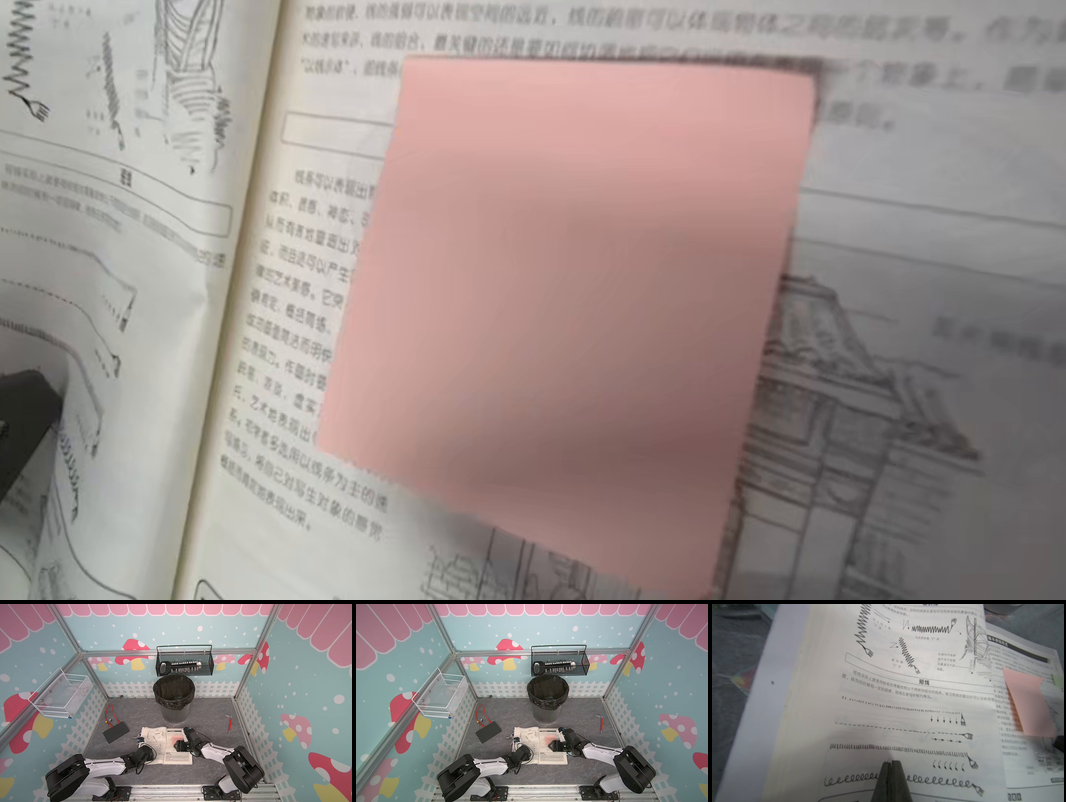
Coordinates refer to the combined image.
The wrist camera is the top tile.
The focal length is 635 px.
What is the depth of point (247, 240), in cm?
15.7
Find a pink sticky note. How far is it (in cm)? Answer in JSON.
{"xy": [573, 318], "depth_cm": 11.1}
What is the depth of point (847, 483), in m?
0.092
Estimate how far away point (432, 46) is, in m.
0.130
